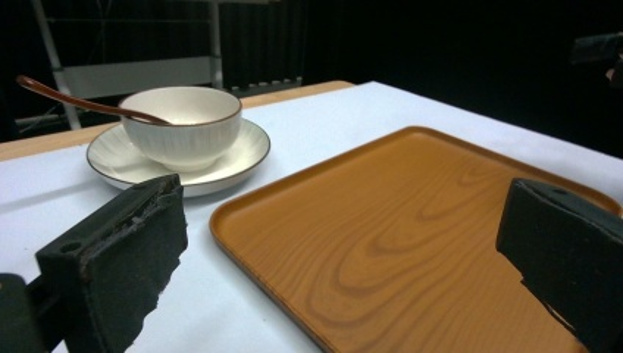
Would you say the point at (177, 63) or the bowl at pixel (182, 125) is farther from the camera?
point at (177, 63)
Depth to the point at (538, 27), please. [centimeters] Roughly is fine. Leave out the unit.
98
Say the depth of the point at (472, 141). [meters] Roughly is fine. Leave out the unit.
0.49
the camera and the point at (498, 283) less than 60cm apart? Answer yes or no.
Yes.
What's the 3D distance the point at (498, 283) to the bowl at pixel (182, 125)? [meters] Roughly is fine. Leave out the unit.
0.29
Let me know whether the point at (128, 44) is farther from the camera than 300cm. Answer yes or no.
No.
